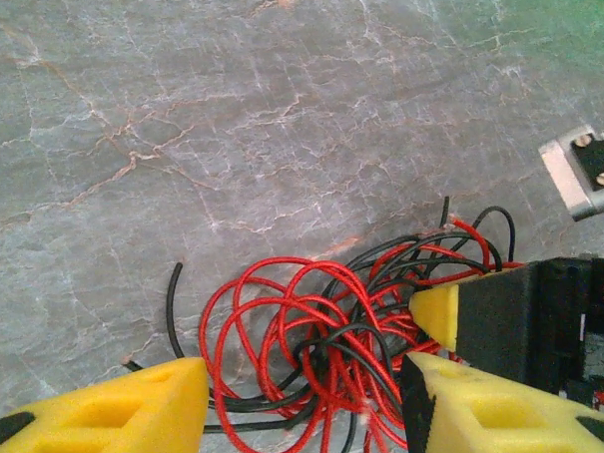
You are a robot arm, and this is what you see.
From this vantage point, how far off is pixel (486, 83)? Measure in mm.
322
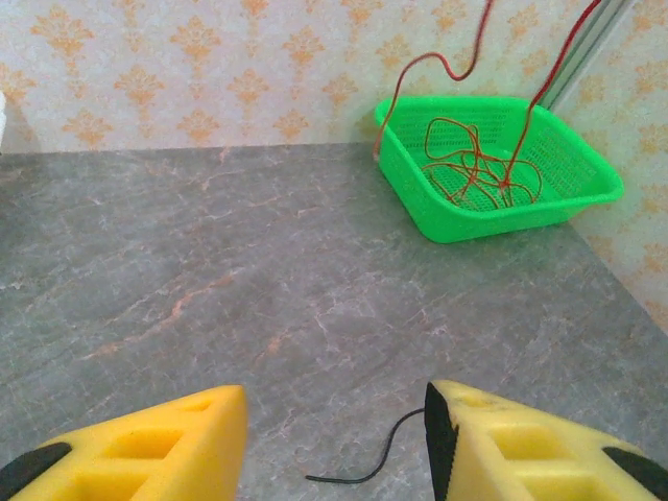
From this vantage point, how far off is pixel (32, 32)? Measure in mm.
447
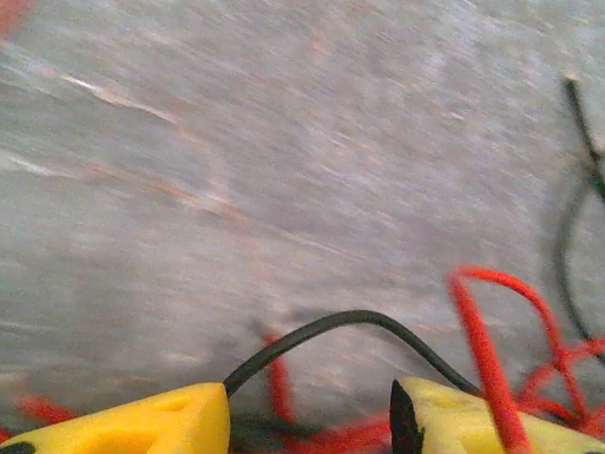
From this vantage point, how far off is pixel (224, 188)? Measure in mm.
113
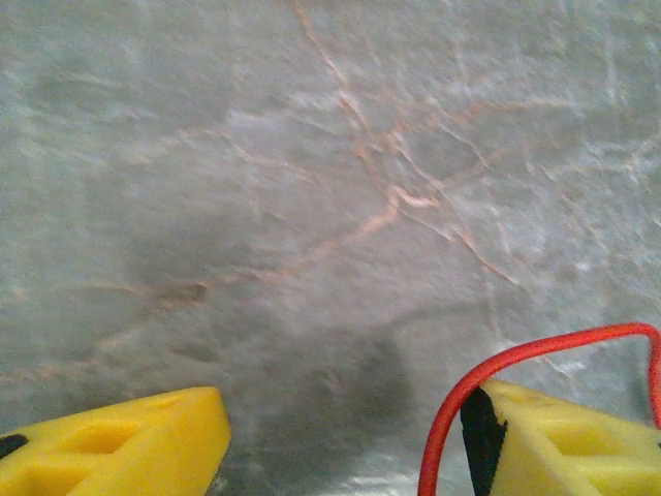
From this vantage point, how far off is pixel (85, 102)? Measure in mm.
88
